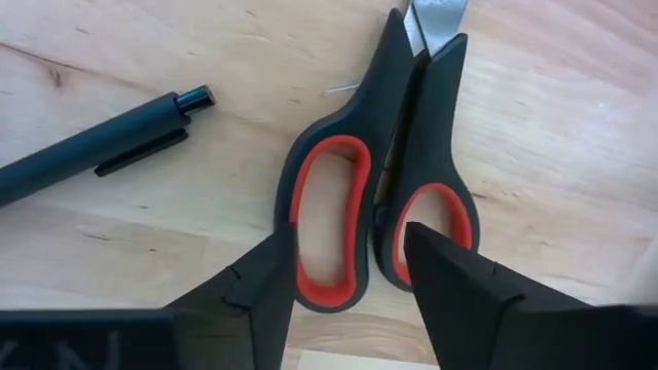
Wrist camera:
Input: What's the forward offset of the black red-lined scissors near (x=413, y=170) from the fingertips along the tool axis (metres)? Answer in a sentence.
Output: Ignoring sideways offset, the black red-lined scissors near (x=413, y=170) is ahead of the fingertips along the gripper's axis by 0.008 m.
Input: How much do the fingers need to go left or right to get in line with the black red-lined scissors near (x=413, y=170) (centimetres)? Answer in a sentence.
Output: Compared with the fingertips, the black red-lined scissors near (x=413, y=170) sits off to the side by 1.7 cm right.
